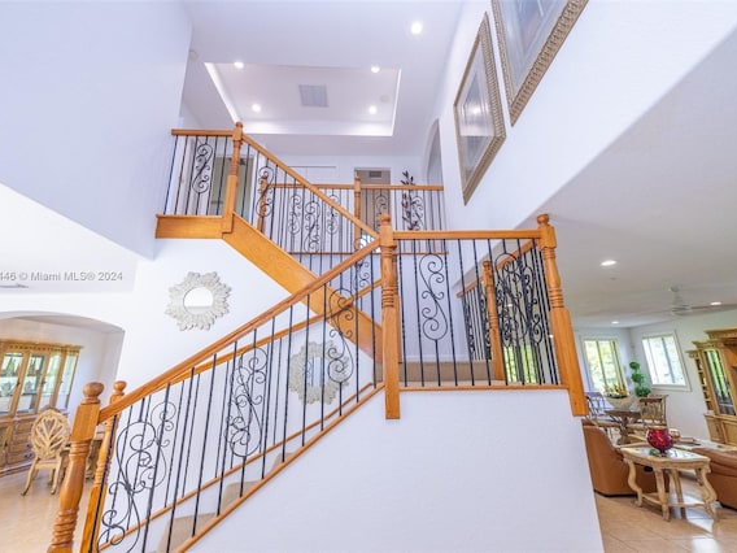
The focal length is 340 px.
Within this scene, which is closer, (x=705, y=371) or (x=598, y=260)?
(x=598, y=260)

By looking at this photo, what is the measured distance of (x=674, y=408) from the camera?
26.9 feet

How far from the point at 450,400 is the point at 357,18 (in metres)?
4.74

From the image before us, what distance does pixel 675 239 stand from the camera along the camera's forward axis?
2816 mm

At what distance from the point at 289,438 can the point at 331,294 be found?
1362 millimetres

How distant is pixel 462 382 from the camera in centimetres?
277

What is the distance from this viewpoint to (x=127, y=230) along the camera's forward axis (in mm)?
2958

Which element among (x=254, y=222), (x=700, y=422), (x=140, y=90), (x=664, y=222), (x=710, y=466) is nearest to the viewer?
(x=664, y=222)

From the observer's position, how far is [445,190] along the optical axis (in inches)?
195

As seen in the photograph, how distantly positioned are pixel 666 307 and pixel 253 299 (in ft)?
23.1

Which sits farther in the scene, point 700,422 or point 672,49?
point 700,422

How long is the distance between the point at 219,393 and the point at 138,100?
278cm

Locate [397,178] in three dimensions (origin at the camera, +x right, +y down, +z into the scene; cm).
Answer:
(60, -202, 694)

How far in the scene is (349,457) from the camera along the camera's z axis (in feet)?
6.69

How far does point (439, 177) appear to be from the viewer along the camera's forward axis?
6.49 m

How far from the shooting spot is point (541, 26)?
2.25 meters

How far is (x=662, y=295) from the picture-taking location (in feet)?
16.5

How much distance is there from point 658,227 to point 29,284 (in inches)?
233

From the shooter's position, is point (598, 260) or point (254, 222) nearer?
point (598, 260)

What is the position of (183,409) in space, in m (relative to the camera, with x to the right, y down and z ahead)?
(-1.70, 1.23, 3.12)

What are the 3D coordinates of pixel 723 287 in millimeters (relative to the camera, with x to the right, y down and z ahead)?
(4841, 151, 4560)

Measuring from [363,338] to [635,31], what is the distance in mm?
2821

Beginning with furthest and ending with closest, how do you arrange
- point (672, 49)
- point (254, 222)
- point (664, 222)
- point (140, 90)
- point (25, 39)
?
point (254, 222)
point (140, 90)
point (664, 222)
point (25, 39)
point (672, 49)
